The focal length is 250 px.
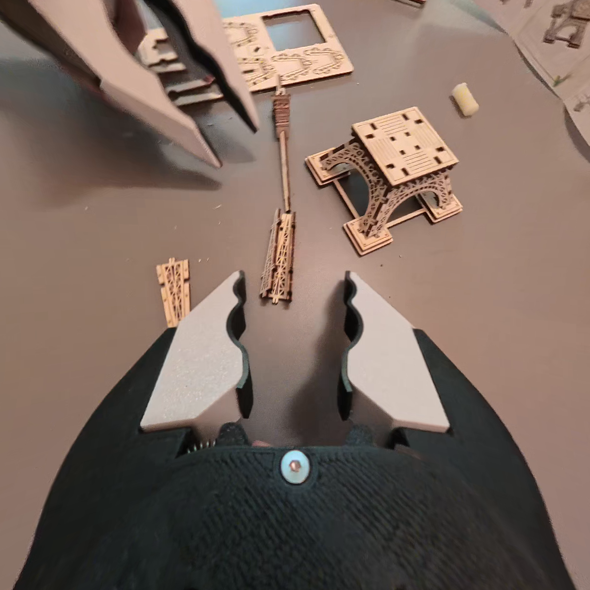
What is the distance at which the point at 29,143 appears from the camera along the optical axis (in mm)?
176

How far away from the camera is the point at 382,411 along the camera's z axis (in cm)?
6.4

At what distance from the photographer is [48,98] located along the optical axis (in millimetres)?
188

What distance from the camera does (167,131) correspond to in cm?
14.2

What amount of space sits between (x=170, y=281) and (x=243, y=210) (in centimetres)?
6.7

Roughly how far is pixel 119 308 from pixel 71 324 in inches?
1.07

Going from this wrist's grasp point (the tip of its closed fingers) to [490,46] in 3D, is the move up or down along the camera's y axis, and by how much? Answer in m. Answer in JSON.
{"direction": "up", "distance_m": 0.216}

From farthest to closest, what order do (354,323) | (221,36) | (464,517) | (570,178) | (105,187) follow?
(570,178), (105,187), (221,36), (354,323), (464,517)

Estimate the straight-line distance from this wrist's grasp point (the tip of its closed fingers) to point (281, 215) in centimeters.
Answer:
4.3

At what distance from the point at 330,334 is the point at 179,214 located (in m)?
0.127

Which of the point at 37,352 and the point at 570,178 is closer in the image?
the point at 37,352

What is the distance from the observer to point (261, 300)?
0.153m

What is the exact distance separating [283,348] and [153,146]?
0.569 feet

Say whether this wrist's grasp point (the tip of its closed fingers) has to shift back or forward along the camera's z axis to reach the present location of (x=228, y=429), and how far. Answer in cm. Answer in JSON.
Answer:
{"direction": "back", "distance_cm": 9.3}

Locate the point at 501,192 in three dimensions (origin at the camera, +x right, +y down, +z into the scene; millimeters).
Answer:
(154, -76, 184)

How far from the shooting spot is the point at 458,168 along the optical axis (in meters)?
0.189

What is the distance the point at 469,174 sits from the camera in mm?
188

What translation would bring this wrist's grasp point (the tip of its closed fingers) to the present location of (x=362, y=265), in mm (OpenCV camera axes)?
(44, -5, 10)

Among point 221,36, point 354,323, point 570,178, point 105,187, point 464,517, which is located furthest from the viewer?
point 570,178

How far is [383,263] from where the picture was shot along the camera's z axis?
0.538 feet

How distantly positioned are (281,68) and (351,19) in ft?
0.321

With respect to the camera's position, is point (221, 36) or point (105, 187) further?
point (105, 187)

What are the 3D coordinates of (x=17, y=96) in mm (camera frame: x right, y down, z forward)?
(-210, -150, 187)

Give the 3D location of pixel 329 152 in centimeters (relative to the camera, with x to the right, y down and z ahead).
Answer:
(2.4, -9.6, 16.8)

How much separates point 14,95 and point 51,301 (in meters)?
0.174

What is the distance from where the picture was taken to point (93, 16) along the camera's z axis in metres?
0.115

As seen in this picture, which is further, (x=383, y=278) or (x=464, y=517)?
(x=383, y=278)
